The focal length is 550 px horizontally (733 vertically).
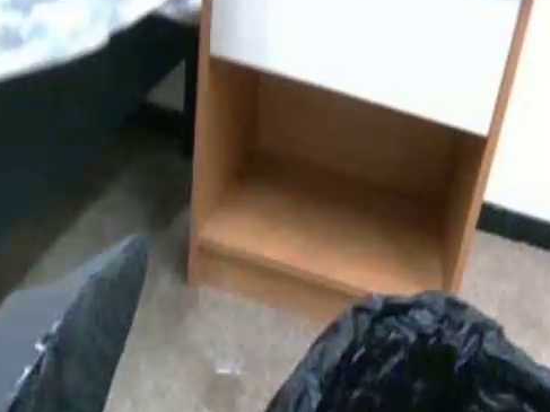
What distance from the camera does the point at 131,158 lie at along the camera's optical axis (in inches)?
39.09

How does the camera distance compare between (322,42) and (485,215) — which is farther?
(485,215)

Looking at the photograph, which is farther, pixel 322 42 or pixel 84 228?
pixel 84 228

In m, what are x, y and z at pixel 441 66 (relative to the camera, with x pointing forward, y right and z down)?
(0.656, 0.199, -0.125)

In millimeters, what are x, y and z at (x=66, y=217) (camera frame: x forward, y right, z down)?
(846, -310, 14)

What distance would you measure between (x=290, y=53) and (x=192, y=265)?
0.265m

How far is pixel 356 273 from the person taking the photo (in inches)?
30.65

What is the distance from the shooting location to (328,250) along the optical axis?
0.812 metres

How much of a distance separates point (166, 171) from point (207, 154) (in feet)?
0.694

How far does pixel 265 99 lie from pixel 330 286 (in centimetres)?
33.9

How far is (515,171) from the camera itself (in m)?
1.070

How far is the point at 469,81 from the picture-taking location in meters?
0.653

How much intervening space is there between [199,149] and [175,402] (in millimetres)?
266

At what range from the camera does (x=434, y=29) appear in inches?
25.35

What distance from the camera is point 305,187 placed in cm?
93.8

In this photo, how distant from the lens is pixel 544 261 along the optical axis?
1.021 meters

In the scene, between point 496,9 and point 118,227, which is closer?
point 496,9

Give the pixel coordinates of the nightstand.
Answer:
(352, 104)
